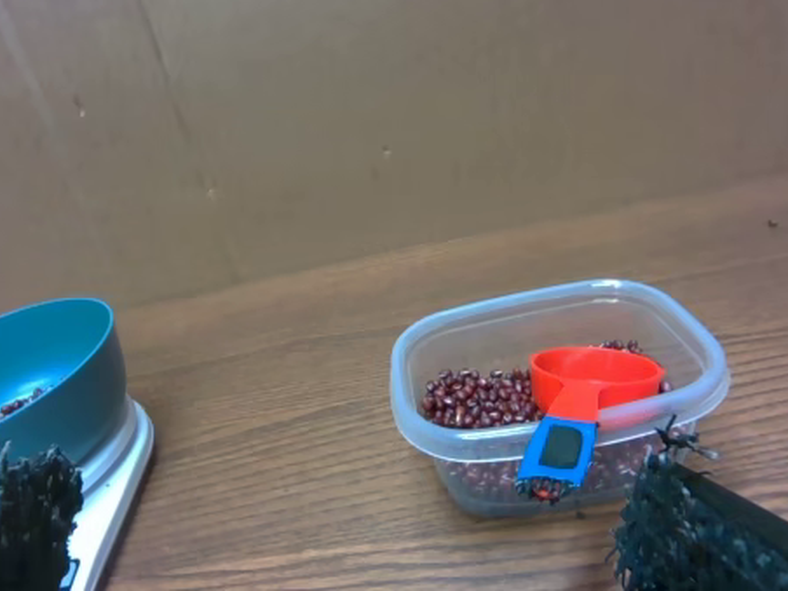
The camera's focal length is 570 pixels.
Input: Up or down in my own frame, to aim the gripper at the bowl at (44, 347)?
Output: Down
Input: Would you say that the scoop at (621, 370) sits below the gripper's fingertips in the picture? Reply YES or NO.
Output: NO
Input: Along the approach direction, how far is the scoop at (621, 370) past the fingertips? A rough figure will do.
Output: 7 inches
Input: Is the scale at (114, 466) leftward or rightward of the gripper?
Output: Left
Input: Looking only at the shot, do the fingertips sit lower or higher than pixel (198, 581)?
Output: Higher
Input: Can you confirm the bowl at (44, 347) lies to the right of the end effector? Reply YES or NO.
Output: NO
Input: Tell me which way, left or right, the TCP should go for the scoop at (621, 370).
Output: Right
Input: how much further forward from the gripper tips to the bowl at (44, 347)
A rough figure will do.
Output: 12 inches
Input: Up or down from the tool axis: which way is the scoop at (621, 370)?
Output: Down
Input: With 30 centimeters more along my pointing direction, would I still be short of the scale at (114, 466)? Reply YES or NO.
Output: NO
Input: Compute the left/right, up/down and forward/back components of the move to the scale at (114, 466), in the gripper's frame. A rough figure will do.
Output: 6 inches left, 8 inches down, 8 inches forward
